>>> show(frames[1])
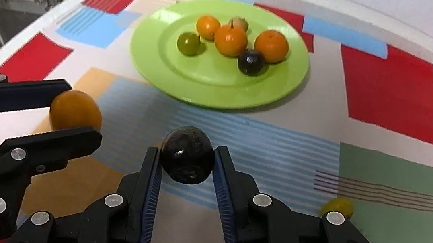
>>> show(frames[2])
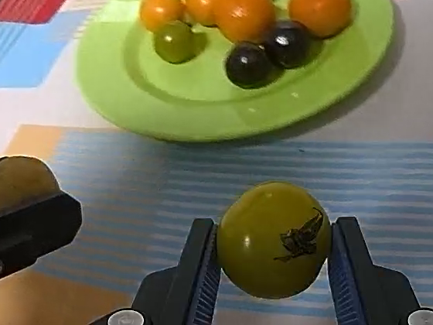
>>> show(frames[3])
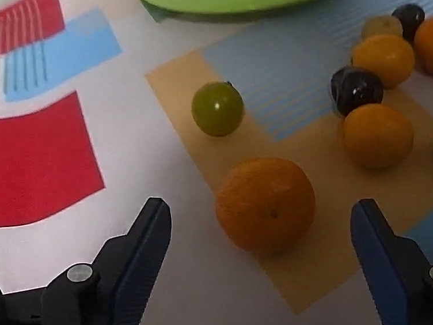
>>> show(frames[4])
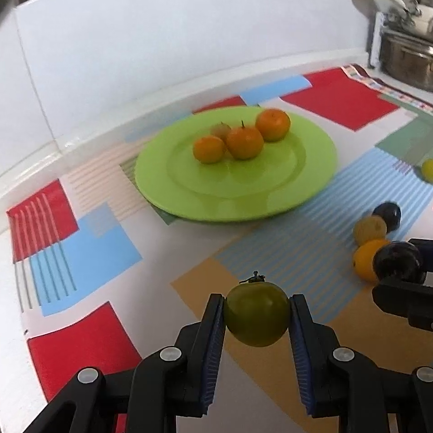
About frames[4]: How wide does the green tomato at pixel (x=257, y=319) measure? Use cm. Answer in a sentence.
To fit around the green tomato at pixel (x=257, y=319), the fingers should spread 3.0 cm.
